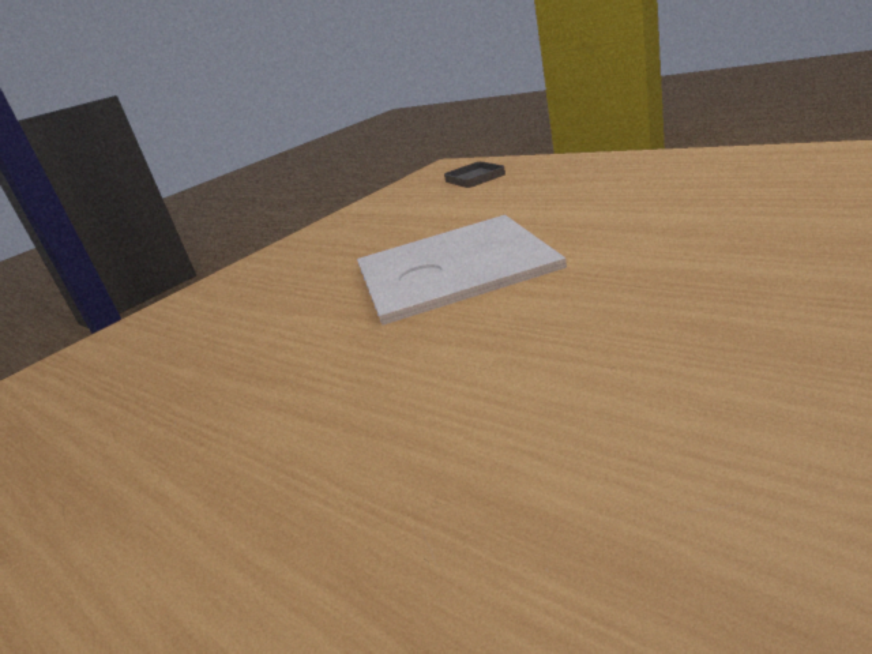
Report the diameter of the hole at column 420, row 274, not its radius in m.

0.04

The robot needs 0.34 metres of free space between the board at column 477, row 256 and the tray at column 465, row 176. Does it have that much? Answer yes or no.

no

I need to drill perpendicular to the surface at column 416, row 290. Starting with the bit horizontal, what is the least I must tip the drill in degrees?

87

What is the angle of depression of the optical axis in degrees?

27

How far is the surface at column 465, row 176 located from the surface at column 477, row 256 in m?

0.31

